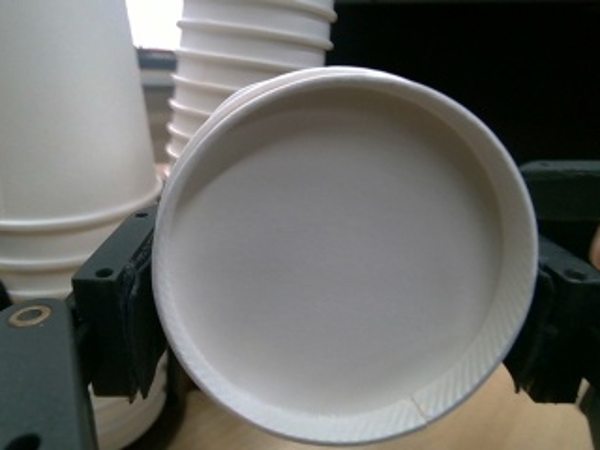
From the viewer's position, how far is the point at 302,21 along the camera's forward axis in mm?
199

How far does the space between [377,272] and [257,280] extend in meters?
0.023

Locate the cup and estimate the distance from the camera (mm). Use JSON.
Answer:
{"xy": [345, 254], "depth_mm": 79}

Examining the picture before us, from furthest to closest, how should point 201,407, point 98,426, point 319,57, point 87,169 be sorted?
point 201,407 → point 319,57 → point 98,426 → point 87,169

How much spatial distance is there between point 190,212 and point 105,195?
0.303 ft

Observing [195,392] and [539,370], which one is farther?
[195,392]

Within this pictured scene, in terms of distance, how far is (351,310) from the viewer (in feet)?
0.264

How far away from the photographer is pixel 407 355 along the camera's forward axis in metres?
0.082

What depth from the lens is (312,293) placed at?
0.261ft

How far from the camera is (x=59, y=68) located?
131 mm

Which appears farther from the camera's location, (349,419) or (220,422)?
(220,422)

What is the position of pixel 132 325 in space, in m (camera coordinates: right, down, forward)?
(-0.031, 0.018, 0.072)

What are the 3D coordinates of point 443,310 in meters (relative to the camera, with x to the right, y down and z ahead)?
(0.028, 0.017, 0.082)

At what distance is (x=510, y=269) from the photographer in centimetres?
7.9

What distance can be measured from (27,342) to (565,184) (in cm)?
19.0

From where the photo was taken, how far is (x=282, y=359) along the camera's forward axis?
0.263 feet

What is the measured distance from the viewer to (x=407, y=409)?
7.9 cm

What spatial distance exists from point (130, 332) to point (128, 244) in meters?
0.019
